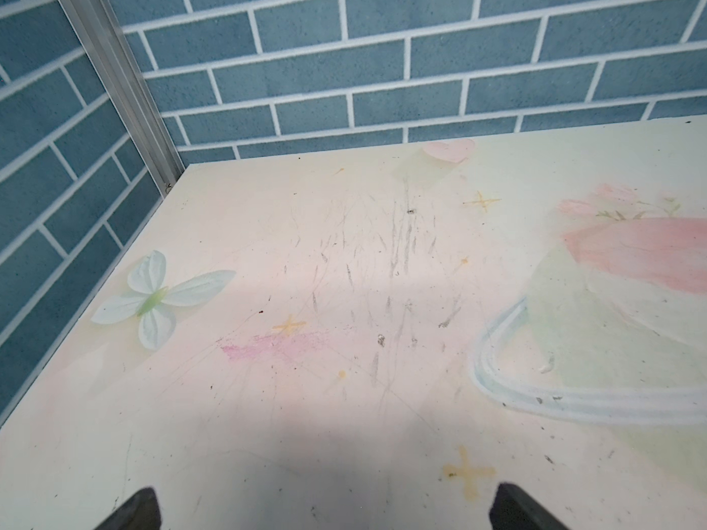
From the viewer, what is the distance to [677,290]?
23.1cm

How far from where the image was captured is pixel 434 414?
183mm

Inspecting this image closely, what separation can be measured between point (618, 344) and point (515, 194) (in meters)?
0.150

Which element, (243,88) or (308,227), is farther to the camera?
(243,88)

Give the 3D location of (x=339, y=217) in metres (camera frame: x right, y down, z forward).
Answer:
(-0.016, -0.039, 0.322)

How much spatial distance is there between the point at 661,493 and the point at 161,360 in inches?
11.15

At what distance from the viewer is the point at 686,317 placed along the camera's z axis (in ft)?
0.710

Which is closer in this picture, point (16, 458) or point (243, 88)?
point (16, 458)

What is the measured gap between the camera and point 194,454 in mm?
176

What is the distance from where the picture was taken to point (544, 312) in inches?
8.93

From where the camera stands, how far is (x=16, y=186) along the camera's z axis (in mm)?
286

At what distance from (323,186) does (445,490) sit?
11.08 inches

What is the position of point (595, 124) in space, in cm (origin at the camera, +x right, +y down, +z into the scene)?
(26.2, -14.0, 41.8)

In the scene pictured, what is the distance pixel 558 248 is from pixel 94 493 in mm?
334

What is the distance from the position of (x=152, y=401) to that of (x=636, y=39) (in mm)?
509

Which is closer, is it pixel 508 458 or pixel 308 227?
pixel 508 458

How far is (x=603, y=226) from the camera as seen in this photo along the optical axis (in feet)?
0.917

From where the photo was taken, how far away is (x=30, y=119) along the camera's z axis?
0.306 meters

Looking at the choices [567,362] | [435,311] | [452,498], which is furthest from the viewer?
[435,311]

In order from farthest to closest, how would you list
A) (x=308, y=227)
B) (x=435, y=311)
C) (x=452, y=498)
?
1. (x=308, y=227)
2. (x=435, y=311)
3. (x=452, y=498)

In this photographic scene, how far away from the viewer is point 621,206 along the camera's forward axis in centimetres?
29.4

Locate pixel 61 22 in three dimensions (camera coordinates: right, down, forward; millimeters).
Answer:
(-294, -227, 345)

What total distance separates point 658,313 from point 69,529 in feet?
1.157
